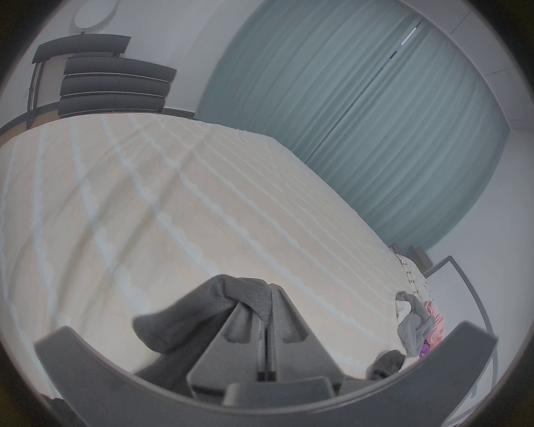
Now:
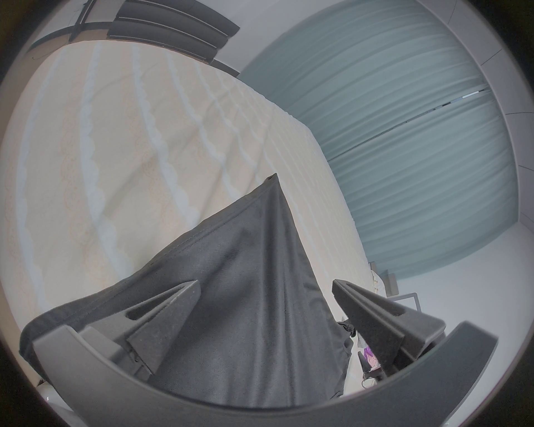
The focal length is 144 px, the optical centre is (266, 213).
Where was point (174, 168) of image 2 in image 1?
[48, 242]
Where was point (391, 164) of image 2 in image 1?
[371, 137]
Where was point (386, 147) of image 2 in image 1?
[358, 122]
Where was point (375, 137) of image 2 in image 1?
[343, 118]
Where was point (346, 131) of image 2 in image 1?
[312, 125]
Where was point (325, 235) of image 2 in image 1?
[315, 250]
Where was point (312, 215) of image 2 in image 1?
[282, 233]
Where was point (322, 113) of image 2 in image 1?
[282, 117]
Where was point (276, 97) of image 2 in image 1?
[234, 120]
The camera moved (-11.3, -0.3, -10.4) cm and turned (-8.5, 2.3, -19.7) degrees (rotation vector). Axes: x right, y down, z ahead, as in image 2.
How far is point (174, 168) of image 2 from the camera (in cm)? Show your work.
Same point in image 1: (48, 242)
Lens distortion: too large to triangulate
Estimated depth ≈ 13.6 cm
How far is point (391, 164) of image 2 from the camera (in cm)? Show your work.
Same point in image 1: (371, 137)
Lens distortion: too large to triangulate
Estimated depth ≈ 106.0 cm
